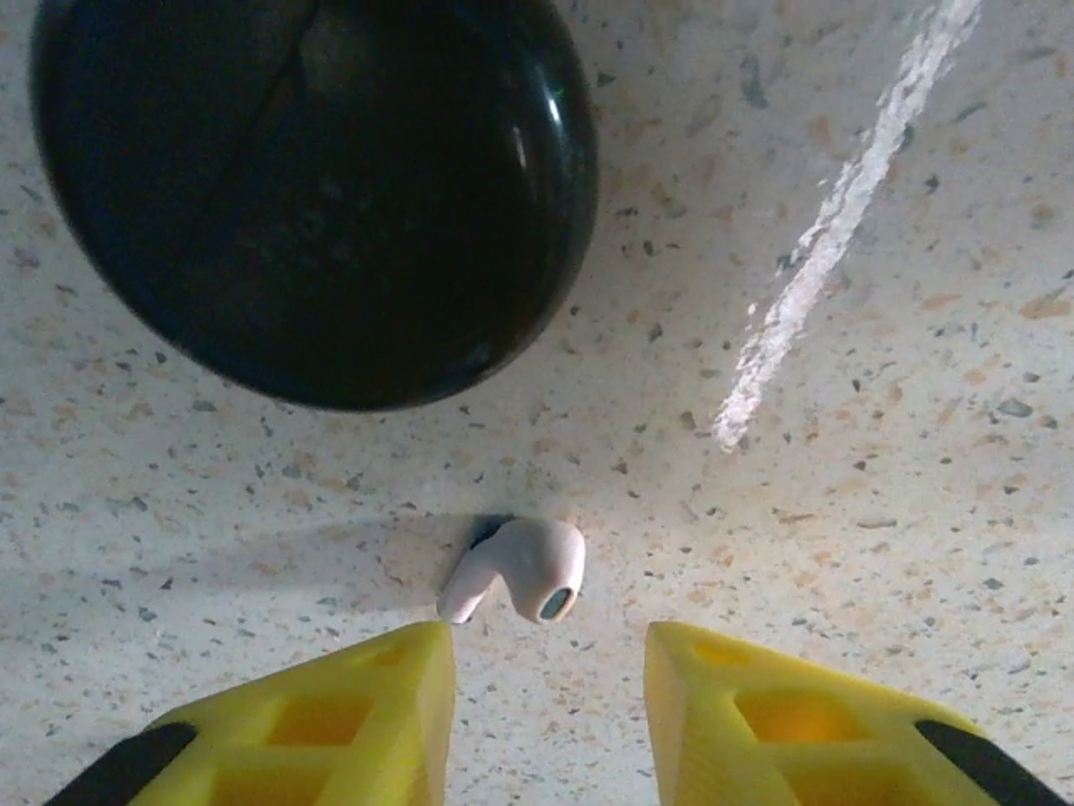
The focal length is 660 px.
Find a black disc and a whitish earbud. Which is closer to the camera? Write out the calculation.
Black disc: at (338, 197), depth ≈ 5.4 cm
Whitish earbud: at (539, 554), depth ≈ 9.9 cm
Comparison: 5.4 < 9.9
Closer to the camera: black disc
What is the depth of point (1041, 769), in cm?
16.0
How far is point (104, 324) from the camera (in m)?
0.09
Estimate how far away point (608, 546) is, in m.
0.11
